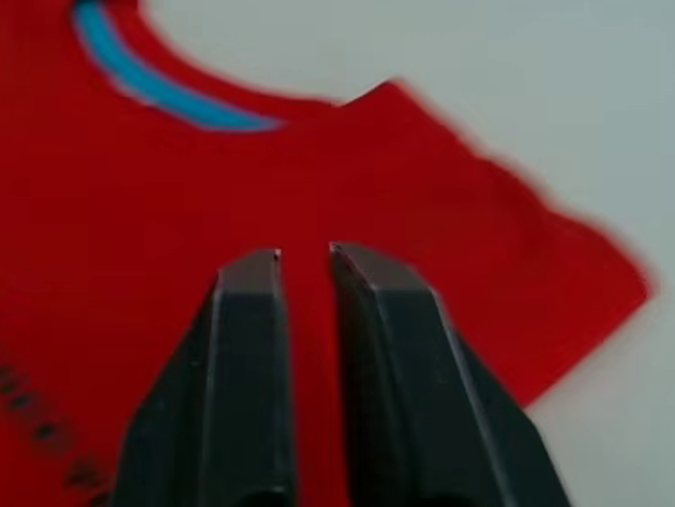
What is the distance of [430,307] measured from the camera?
75mm

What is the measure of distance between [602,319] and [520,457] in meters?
0.089

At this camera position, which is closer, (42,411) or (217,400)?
(217,400)

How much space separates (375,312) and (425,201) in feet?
0.300

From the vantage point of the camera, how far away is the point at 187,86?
0.674 feet

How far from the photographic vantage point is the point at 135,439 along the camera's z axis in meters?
0.064

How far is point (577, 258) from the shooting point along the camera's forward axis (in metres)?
0.152

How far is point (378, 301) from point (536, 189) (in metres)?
0.098

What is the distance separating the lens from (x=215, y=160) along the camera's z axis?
179mm

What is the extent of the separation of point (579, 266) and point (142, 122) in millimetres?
121

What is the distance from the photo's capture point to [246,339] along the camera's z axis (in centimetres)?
6.8

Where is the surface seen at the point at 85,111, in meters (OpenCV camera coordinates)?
(-0.074, -0.042, 0.199)

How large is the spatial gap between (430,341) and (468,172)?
0.337ft

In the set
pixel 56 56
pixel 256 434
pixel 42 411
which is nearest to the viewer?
pixel 256 434

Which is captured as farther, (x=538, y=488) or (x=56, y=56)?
(x=56, y=56)

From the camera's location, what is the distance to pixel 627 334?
0.451ft

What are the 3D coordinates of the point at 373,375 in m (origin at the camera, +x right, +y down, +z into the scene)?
(0.003, 0.012, 0.071)

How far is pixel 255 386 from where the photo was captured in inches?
2.47

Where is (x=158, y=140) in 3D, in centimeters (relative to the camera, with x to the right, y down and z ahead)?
(-4.9, -3.1, 18.9)

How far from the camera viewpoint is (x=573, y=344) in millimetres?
143

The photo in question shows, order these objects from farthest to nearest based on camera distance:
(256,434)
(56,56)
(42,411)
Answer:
(56,56) > (42,411) > (256,434)

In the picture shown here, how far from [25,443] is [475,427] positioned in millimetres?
91
